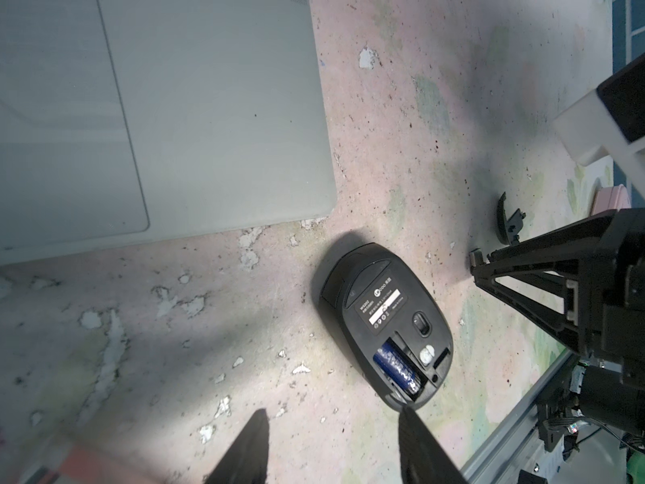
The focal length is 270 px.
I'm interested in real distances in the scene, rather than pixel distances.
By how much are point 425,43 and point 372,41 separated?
2.03 inches

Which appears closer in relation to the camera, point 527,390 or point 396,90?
point 396,90

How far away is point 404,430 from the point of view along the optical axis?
79 mm

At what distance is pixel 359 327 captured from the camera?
132mm

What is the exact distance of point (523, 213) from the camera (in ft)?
0.89

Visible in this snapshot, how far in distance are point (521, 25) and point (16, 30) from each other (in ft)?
1.19

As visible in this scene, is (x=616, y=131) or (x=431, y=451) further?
(x=616, y=131)

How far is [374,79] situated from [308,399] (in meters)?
0.18

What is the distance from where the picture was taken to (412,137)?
0.19 m

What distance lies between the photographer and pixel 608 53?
41.4 centimetres

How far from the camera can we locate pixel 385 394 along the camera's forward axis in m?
0.14

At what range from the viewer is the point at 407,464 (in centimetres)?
7.6

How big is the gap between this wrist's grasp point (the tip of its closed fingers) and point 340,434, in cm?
7.9

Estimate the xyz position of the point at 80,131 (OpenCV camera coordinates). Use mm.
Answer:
(-77, -33, 92)

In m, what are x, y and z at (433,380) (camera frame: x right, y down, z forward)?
(0.064, 0.075, 0.149)

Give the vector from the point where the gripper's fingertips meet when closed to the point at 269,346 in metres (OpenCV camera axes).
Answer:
(-0.030, -0.008, 0.040)

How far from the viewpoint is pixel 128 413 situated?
10.2 cm

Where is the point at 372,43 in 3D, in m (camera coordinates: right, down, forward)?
(0.030, -0.110, 0.167)

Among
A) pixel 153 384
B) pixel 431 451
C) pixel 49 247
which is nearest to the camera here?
pixel 431 451

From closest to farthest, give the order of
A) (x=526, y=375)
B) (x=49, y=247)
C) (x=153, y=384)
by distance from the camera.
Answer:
(x=49, y=247) < (x=153, y=384) < (x=526, y=375)

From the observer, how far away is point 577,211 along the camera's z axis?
0.36 meters

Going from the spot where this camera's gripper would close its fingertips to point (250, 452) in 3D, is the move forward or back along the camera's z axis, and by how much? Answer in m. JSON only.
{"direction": "back", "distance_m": 0.021}

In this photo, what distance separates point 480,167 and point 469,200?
0.03 meters

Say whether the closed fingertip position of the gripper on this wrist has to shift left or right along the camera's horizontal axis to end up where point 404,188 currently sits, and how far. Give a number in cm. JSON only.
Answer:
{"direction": "right", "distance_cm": 5.2}

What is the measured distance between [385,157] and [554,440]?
15.36 inches

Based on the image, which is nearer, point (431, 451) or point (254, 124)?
point (431, 451)
